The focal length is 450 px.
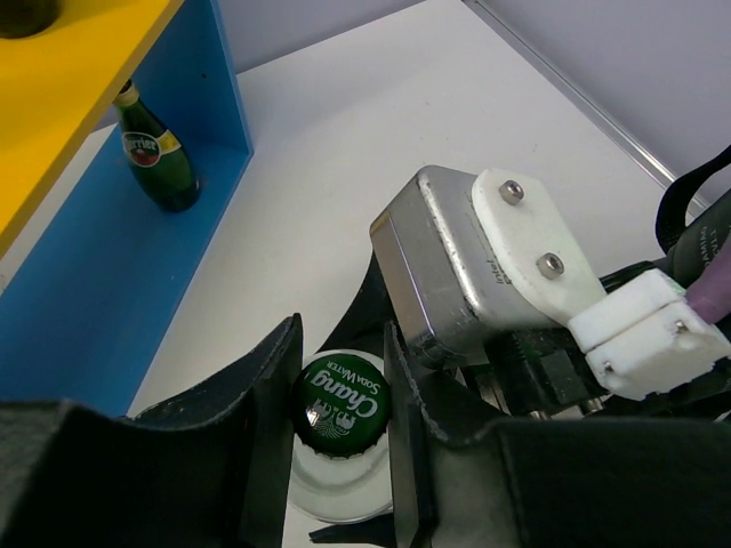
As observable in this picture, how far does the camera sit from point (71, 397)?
1.611 feet

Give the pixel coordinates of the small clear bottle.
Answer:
(337, 485)

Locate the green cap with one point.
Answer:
[343, 405]

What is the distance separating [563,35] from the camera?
772 mm

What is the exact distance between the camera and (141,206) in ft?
1.950

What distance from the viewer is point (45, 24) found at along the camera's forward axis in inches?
13.75

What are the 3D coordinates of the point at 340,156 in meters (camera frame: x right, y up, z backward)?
(-0.034, 0.177, -0.658)

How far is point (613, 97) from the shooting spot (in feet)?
2.470

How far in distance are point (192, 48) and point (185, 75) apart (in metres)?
0.049

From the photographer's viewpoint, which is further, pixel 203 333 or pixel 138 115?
pixel 203 333

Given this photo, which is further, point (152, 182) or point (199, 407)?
point (152, 182)

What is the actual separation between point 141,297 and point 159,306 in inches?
1.04

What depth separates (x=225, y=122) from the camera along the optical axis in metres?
0.589

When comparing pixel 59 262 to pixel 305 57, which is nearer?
pixel 59 262

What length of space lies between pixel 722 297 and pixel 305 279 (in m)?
0.485

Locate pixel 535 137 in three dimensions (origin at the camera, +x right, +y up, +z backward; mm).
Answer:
(269, 219, -698)

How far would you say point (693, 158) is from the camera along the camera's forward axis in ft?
2.270

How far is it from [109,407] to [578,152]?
731 millimetres

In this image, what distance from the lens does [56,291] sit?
0.540 meters
